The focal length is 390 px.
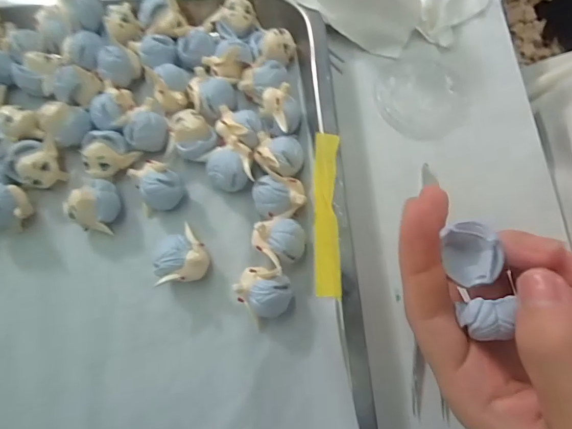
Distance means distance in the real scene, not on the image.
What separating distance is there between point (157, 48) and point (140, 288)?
144mm

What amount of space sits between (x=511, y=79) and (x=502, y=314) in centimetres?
19.6

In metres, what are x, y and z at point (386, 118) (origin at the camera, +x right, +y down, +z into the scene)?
(0.065, -0.062, 0.248)

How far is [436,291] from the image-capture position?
135mm

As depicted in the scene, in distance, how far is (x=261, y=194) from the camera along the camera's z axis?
20.9 centimetres

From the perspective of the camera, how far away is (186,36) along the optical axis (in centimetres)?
23.7

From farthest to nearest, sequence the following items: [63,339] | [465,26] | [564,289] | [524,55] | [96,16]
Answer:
1. [524,55]
2. [465,26]
3. [96,16]
4. [63,339]
5. [564,289]

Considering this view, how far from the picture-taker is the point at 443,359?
0.452ft

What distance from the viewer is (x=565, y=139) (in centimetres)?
24.2

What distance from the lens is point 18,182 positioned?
0.718ft

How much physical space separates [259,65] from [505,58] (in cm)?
17.0

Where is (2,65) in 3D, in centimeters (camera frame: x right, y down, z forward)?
(-17.2, -9.1, 23.5)

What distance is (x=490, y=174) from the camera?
0.766 feet

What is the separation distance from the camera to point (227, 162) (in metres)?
0.211

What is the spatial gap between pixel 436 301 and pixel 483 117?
0.163 m

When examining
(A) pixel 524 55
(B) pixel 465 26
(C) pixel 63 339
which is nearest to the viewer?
(C) pixel 63 339

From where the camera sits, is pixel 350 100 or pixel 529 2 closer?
pixel 350 100

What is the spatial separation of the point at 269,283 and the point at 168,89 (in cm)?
12.9

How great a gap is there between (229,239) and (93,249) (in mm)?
77

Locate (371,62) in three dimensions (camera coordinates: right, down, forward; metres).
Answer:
(0.057, -0.102, 0.259)

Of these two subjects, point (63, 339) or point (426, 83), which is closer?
point (63, 339)

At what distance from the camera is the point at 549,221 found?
217 mm

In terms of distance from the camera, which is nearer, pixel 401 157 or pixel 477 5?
pixel 401 157
